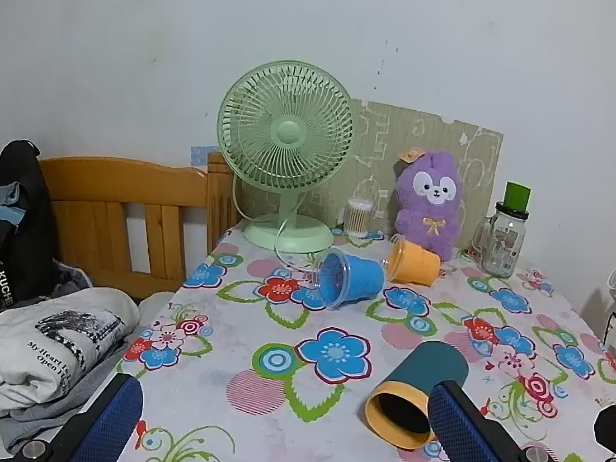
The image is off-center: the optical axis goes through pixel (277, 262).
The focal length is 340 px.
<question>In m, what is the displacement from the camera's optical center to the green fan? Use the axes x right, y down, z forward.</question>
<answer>0.002, -0.236, 0.473</answer>
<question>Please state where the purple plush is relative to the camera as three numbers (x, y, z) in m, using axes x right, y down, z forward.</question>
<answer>0.283, -0.179, 0.618</answer>
